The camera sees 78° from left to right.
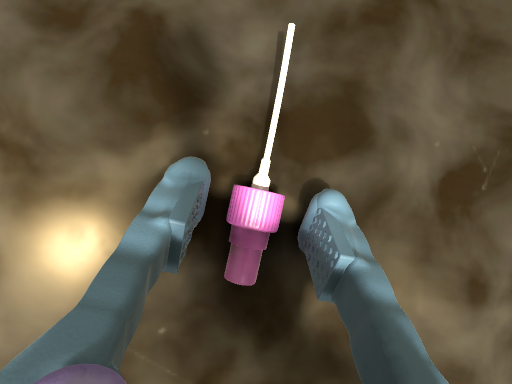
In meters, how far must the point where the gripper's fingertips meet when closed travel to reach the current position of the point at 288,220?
0.020

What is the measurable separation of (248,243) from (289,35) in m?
0.085

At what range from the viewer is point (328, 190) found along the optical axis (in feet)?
0.423

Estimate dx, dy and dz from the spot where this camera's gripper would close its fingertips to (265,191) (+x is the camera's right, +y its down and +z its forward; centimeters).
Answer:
(0.3, -0.6, -1.3)

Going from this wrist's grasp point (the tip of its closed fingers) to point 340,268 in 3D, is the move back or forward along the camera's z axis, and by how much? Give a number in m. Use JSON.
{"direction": "back", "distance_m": 0.032}

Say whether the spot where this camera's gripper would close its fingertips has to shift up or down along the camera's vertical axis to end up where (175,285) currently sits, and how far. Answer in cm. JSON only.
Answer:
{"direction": "down", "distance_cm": 3.6}

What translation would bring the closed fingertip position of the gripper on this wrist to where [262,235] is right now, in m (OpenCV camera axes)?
(0.002, 0.012, -0.009)

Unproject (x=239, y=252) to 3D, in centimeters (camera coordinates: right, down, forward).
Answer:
(-0.7, 2.4, 12.7)

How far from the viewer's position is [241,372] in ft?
0.475

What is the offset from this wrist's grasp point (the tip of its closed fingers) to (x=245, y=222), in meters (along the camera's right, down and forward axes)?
(-0.004, 0.006, -0.013)

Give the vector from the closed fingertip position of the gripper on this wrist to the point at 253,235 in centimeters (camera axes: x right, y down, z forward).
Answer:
(-0.1, 1.2, -1.0)

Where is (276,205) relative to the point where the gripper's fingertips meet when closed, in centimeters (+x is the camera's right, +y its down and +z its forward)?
(0.8, 0.0, -1.0)

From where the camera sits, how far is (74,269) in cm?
13.5

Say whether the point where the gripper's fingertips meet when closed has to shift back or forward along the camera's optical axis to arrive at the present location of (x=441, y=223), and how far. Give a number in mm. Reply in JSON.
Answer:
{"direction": "forward", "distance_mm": 21}

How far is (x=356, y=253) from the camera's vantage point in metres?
0.105

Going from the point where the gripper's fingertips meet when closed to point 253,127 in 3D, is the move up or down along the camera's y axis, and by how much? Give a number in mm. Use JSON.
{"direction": "up", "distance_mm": 35}

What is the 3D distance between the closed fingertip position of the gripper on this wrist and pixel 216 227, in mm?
22

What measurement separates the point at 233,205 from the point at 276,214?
0.058 feet

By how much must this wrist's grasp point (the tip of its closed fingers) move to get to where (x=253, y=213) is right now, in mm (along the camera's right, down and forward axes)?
(-1, 3, -13)

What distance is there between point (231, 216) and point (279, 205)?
0.020 metres
